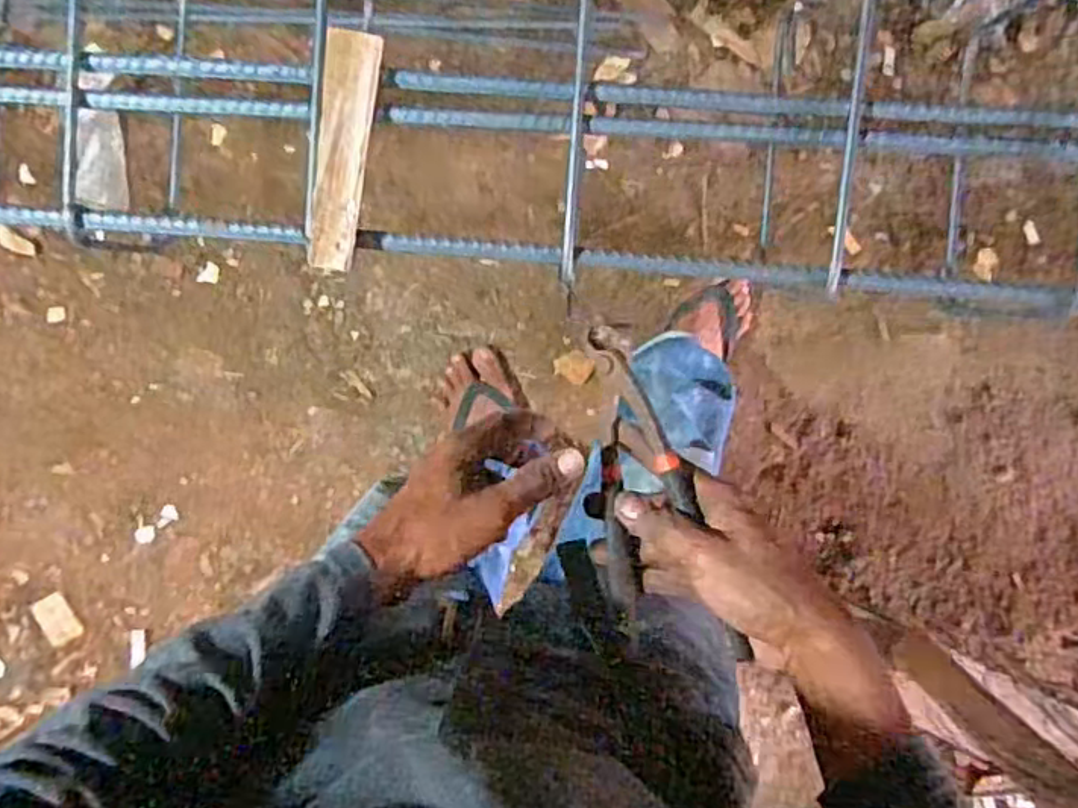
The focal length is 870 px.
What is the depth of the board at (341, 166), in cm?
53.3
